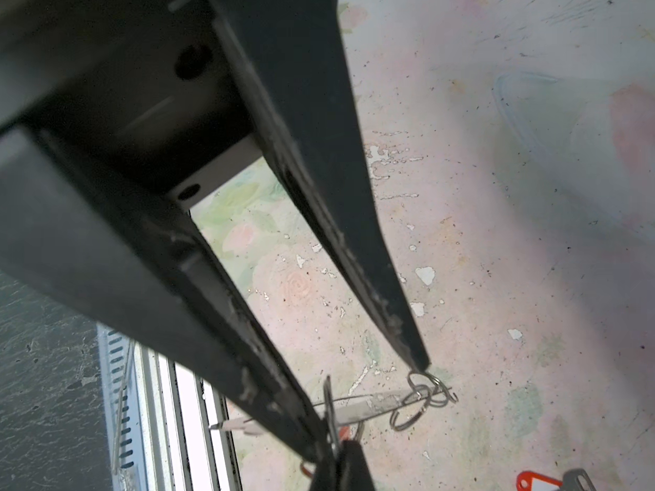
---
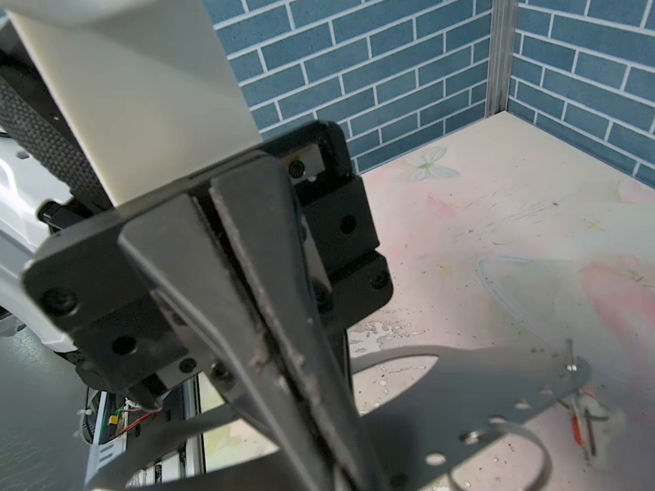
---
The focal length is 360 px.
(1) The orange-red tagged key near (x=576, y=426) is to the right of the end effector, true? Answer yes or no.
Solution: yes
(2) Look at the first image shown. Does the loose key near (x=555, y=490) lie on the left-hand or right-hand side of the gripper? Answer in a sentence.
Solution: Aligning the TCP with the loose key near (x=555, y=490) requires a shift to the right.
